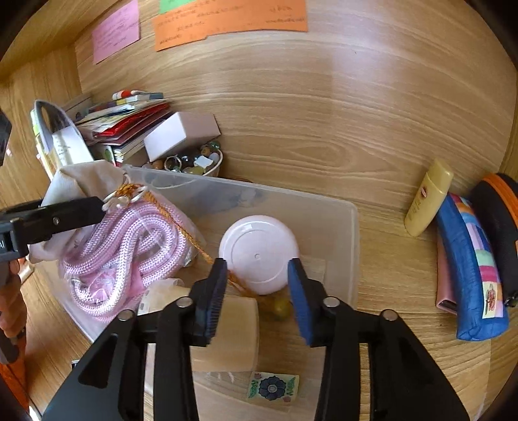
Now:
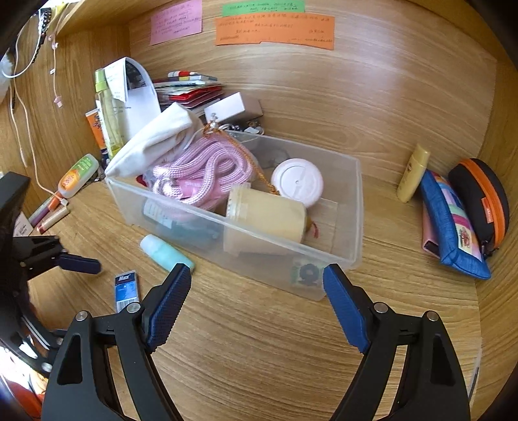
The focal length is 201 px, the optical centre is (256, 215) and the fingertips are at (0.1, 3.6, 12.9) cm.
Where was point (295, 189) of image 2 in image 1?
[253, 266]
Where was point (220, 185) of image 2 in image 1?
[142, 275]
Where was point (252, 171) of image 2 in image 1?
[185, 247]
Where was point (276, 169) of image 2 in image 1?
[226, 234]
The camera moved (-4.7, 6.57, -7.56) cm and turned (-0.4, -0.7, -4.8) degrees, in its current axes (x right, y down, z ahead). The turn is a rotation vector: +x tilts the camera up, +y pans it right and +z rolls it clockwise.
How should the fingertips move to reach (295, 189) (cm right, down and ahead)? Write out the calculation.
Match in image 1: (253, 266)
Lens distortion: small
Without the rotation = (253, 266) rotated by (0.4, 0.7, 4.8) degrees = (251, 264)
Shift in y = 264 - 189 = 75 px
Pixels from centre = 264 - 215 = 49 px
Depth = (focal length · move down - pixels from centre · move ahead) / shift = (201 · 6.57 - 49 · (-7.56)) / 75 = (1320.57 - (-370.44)) / 75 = 1691.01 / 75 = 22.5 cm
Right of the camera ≈ 4.5 cm
Down from the camera ≈ -3.0 cm
Offset = (right, down, depth) - fingertips = (4.5, -3.0, 22.5) - (0.1, 3.6, 12.9) = (4.4, -6.6, 9.6) cm
Between the fingers? no
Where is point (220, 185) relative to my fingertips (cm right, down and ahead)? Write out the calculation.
Match in image 1: (142, 275)
Lens distortion: too large to triangulate
Depth ≈ 19.6 cm
Right of the camera ≈ -3.5 cm
Down from the camera ≈ -3.1 cm
Offset = (right, down, depth) - fingertips = (-3.5, -3.1, 19.6) - (0.1, 3.6, 12.9) = (-3.6, -6.7, 6.7) cm
Between the fingers? no
